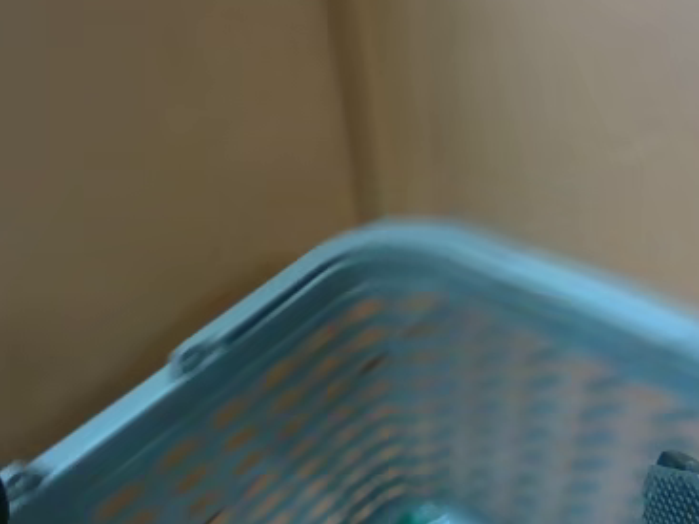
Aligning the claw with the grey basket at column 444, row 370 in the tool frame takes 7 cm to the right and 16 cm down.
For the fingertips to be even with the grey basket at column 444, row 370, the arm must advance 25 cm.
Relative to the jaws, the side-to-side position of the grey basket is 7 cm to the right.
